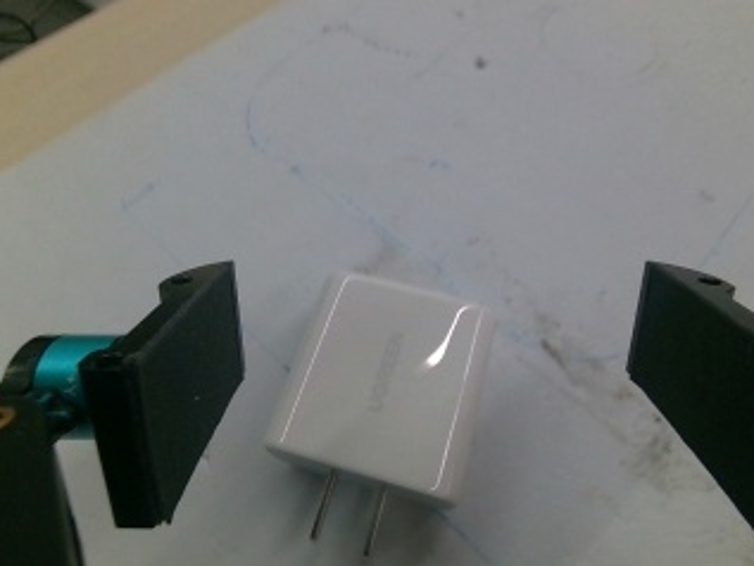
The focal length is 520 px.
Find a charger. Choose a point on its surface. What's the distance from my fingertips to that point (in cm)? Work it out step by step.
Where the fingertips would meet: at (434, 319), depth ≈ 11.4 cm
Charger: at (374, 417), depth ≈ 11.9 cm
Forward = object depth - fingertip depth = 11.9 - 11.4 = 0.5 cm
Right of the fingertips ≈ -1.3 cm
Down from the fingertips ≈ 2.3 cm
Total distance = sqrt(forward^2 + right^2 + down^2) = sqrt(0.5^2 + (-1.3)^2 + 2.3^2) = 2.7 cm
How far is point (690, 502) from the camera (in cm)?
13.5
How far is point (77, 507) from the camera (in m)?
0.13
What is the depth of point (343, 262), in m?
0.17
